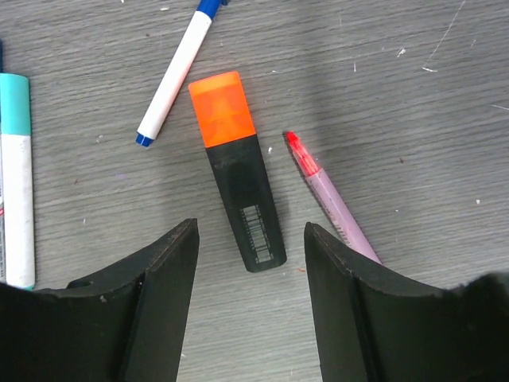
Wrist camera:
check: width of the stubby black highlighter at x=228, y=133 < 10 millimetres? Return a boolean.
false
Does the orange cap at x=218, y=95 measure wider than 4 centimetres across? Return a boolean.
false
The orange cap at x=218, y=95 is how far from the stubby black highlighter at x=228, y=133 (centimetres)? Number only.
2
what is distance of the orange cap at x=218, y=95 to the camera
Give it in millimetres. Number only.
151
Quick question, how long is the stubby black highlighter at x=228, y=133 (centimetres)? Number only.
10
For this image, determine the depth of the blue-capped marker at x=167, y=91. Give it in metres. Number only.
0.16
